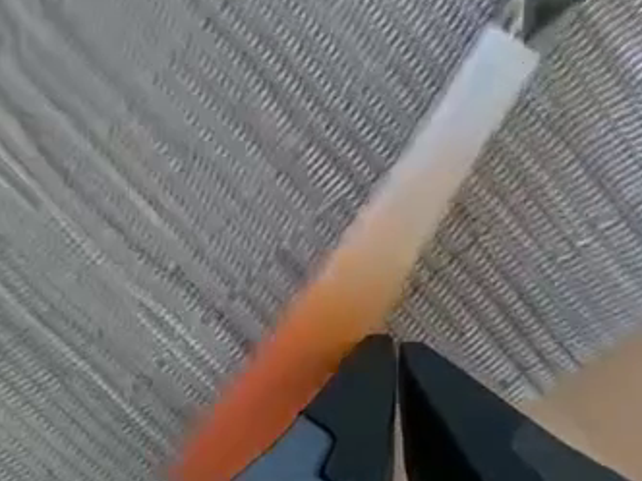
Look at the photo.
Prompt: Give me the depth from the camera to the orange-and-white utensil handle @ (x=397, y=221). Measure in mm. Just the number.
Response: 106

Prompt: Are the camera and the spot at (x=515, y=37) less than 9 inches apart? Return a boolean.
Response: true

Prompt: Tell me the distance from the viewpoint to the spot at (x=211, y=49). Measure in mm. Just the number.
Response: 110

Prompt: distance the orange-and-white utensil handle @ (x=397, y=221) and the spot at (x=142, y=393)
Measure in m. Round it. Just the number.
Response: 0.07

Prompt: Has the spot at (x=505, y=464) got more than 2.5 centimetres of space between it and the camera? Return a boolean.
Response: true

